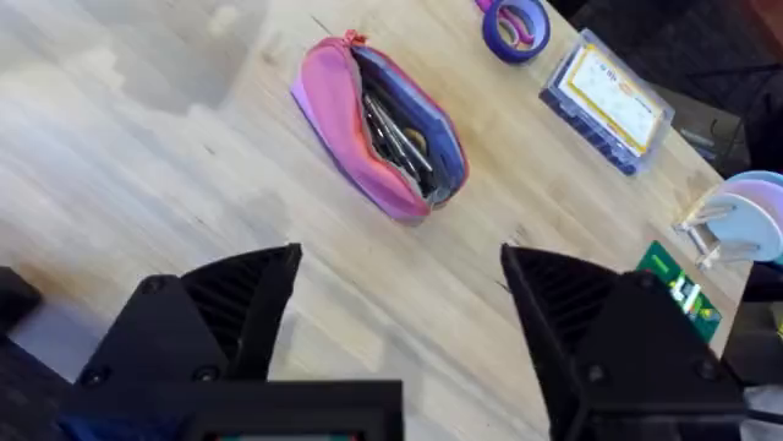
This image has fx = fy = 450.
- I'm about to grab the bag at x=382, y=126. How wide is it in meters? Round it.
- 0.12 metres.
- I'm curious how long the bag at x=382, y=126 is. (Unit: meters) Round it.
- 0.22 metres.
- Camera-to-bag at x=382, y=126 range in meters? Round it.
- 0.52 metres.
